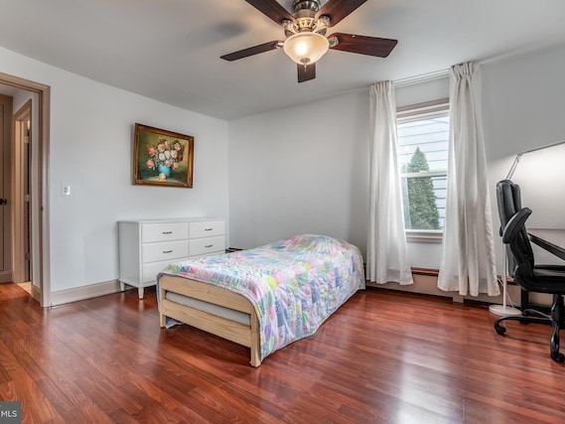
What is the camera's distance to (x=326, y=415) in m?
1.30

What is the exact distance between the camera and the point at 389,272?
10.6 feet

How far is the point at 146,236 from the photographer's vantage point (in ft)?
9.73

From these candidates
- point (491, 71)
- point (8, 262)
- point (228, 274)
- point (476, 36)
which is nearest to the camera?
point (228, 274)

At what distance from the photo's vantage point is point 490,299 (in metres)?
2.83

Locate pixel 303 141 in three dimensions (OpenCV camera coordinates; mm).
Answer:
(277, -967, 3838)

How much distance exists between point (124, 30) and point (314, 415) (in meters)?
2.87

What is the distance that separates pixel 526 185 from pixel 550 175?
18cm

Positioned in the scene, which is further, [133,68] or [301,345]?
[133,68]

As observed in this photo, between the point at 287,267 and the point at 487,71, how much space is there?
2.77 m

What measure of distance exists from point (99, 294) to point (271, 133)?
3.00 metres

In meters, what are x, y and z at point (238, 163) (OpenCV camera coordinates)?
(-0.72, -0.79, 4.49)

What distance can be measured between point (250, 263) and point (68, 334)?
1.49 metres

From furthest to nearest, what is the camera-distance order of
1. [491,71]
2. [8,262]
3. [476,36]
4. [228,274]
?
[8,262], [491,71], [476,36], [228,274]

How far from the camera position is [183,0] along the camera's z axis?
1.83 metres

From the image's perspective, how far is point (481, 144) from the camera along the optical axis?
2751mm

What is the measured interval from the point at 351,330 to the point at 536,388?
107 cm

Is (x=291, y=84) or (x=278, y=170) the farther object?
(x=278, y=170)

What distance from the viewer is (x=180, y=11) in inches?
76.5

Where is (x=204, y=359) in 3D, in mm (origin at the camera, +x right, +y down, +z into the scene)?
(-506, 949, 1763)

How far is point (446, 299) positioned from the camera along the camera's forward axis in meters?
3.01

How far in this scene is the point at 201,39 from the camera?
89.6 inches

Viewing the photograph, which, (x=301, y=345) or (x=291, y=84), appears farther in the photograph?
(x=291, y=84)
